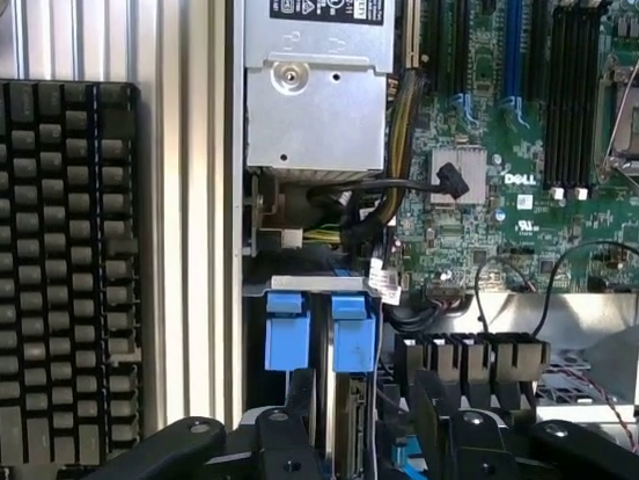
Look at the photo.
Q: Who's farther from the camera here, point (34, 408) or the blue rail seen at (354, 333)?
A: point (34, 408)
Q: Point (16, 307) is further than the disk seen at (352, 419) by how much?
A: 10.2 centimetres
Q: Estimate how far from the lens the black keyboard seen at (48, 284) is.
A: 33.5 centimetres
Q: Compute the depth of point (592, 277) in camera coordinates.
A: 37.5 centimetres
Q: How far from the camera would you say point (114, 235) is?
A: 33.3 centimetres
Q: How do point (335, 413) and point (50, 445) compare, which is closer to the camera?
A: point (335, 413)
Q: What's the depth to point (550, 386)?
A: 32.6 centimetres
